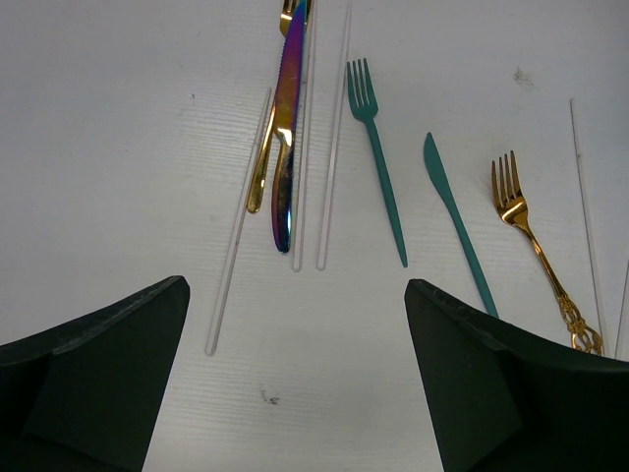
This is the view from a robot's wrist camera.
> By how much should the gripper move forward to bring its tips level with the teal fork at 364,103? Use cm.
About 21.7 cm, forward only.
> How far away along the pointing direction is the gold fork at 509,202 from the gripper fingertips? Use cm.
I'd say 15.6 cm.
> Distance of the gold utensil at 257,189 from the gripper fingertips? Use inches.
It measures 7.4 in.
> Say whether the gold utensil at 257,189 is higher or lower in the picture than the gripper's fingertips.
In the picture, the gold utensil at 257,189 appears higher than the gripper's fingertips.
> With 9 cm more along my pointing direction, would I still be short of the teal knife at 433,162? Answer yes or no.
Yes
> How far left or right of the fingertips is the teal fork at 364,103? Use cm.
5.1 cm to the right to line up with the teal fork at 364,103.
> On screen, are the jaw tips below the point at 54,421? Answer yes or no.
No.
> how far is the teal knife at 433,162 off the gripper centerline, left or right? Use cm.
11.2 cm to the right or so.
